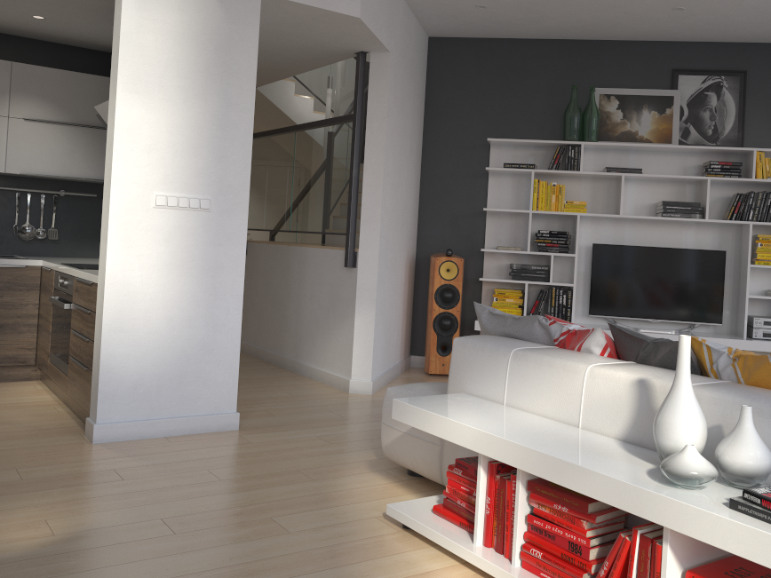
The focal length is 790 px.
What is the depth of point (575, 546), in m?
2.533
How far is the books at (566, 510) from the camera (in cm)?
253.5
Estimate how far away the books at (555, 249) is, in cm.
677.9
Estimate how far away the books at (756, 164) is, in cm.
650.1
